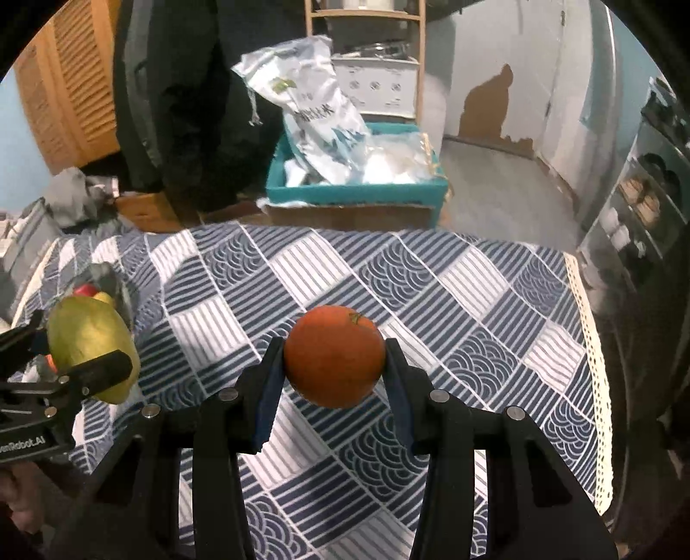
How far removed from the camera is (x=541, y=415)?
198mm

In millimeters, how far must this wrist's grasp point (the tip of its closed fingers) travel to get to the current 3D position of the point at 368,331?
32

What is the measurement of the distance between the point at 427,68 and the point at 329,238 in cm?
89.9

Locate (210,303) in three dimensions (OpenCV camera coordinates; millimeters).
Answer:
(-152, 30, 304)

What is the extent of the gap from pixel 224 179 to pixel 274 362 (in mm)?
751

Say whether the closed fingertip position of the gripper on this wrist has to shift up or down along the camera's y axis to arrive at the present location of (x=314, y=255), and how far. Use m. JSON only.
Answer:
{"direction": "up", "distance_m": 0.065}

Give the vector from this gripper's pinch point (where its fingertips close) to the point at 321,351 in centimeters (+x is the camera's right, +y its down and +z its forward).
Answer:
(-0.6, -0.9, -3.1)

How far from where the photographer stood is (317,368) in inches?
3.83

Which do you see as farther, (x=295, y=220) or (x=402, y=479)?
(x=295, y=220)

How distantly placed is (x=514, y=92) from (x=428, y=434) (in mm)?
1776

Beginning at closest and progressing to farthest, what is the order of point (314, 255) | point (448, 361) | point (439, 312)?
point (448, 361) < point (439, 312) < point (314, 255)

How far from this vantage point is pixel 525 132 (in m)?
1.163

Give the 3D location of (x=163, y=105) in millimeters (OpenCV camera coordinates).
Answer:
(-360, -368, 387)

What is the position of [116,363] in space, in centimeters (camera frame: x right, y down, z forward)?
(-12.1, 4.7, 10.6)

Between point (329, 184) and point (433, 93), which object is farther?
point (433, 93)

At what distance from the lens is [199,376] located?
0.252 metres

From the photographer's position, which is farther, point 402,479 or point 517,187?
point 517,187

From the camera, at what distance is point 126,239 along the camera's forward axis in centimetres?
38.6

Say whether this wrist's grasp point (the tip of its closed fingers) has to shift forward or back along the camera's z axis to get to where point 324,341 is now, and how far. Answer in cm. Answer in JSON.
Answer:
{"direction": "back", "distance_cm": 2.9}

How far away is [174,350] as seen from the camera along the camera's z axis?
10.26 inches

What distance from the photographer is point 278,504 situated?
0.172 metres

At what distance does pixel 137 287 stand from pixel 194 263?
0.386 ft

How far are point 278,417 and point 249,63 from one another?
0.568 meters

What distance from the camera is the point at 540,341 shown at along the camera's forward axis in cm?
24.7

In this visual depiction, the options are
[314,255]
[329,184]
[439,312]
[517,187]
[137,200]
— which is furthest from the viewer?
[517,187]

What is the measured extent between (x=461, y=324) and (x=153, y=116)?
0.713 m

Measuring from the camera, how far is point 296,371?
101mm
